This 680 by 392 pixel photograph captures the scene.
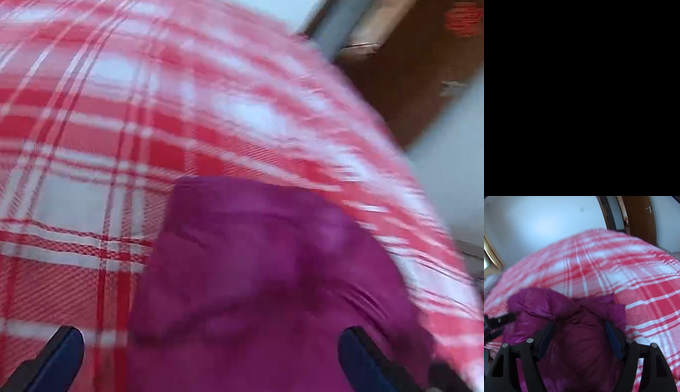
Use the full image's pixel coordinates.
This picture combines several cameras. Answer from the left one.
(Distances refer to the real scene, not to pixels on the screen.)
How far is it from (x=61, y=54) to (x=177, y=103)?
13.4 centimetres

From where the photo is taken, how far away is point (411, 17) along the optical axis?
1936 millimetres

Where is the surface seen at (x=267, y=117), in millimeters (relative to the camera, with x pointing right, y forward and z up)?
(30, 339, 89)

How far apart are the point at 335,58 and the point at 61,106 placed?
4.463 meters

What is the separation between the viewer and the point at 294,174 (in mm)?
287

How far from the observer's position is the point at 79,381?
3.88 inches

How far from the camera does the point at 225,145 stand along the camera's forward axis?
262mm

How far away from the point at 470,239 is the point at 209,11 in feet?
6.108

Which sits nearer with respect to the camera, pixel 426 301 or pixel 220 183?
pixel 220 183

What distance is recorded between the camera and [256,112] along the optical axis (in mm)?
335

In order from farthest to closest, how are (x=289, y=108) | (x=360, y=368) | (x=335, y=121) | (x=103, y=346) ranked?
1. (x=335, y=121)
2. (x=289, y=108)
3. (x=103, y=346)
4. (x=360, y=368)

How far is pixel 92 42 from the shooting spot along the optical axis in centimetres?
28.3

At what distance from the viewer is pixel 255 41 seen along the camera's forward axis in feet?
1.880

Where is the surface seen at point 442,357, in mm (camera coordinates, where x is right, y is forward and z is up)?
(207, 227, -149)

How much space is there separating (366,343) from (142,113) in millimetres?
227

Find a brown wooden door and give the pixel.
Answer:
(431,61)

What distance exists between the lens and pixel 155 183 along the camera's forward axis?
195mm

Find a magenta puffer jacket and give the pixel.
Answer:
(256,321)

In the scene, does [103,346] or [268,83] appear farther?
[268,83]
